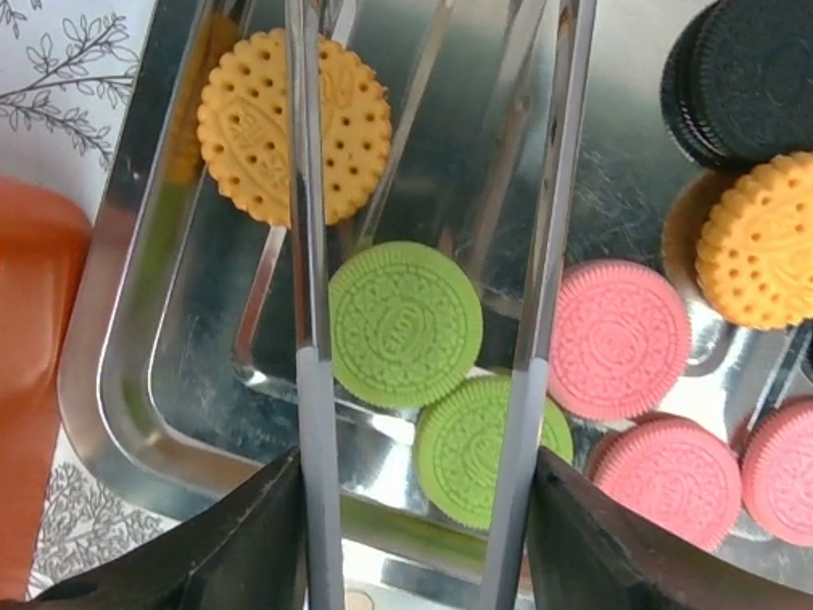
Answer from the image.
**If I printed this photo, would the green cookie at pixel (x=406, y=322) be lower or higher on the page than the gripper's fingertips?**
The green cookie at pixel (x=406, y=322) is higher in the photo.

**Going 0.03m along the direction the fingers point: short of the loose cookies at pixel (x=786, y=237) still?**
Yes

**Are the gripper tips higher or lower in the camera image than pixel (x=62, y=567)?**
The gripper tips are higher in the camera image.

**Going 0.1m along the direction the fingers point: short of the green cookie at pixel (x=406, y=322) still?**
No

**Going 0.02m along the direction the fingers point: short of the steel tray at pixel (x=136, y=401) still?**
Yes

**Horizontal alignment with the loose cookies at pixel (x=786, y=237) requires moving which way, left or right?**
Right, as far as I can tell.

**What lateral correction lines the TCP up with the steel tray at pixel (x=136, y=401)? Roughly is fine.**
Close to 8cm to the left.

